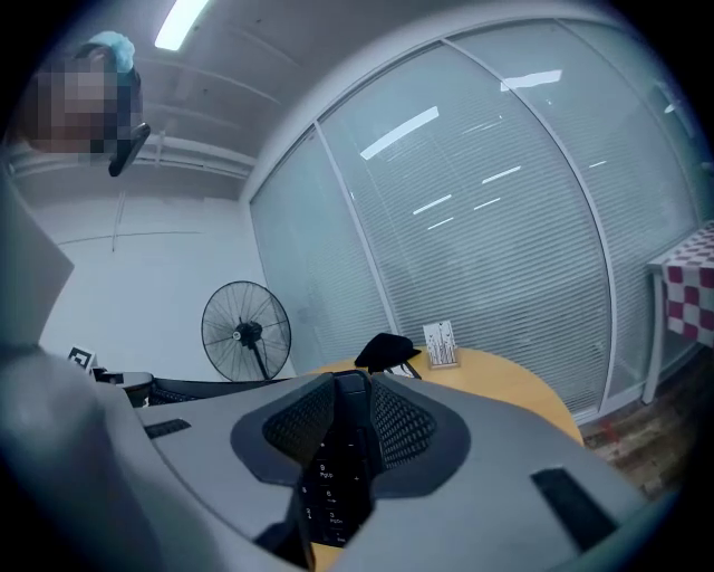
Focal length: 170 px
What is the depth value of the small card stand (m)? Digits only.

0.484

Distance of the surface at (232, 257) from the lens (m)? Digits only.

1.422

